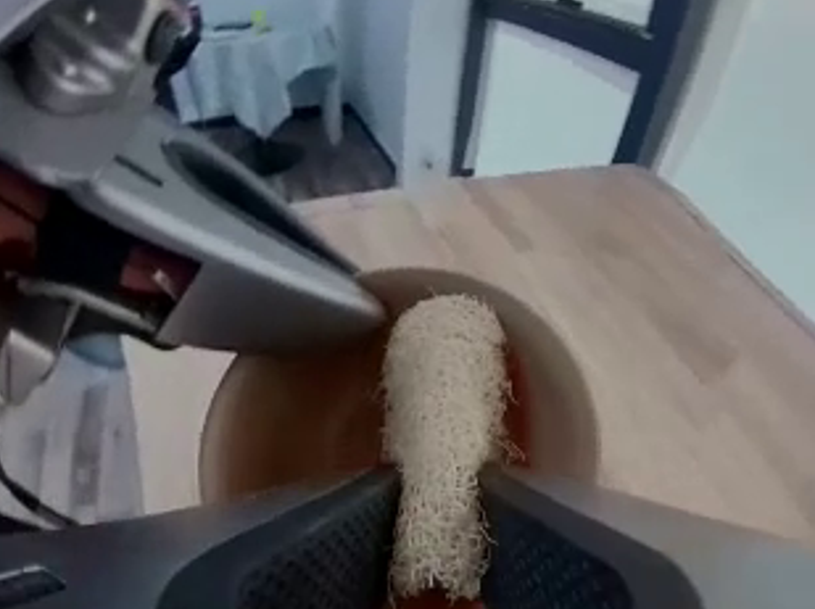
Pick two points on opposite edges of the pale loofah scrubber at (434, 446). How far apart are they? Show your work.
Real size ≈ 3.7 cm
Edges: (383, 446), (510, 446)
Size in the image = 510 − 383 = 127 px
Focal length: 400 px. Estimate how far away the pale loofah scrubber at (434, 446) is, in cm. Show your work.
Distance = focal length × real size ÷ size in the image = 400 × 3.7 ÷ 127 = 11.7 cm
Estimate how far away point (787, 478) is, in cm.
24.3
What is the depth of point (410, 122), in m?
1.623
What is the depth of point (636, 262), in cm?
43.7
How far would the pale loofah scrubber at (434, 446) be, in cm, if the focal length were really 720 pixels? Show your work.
Distance = focal length × real size ÷ size in the image = 720 × 3.7 ÷ 127 = 21.0 cm
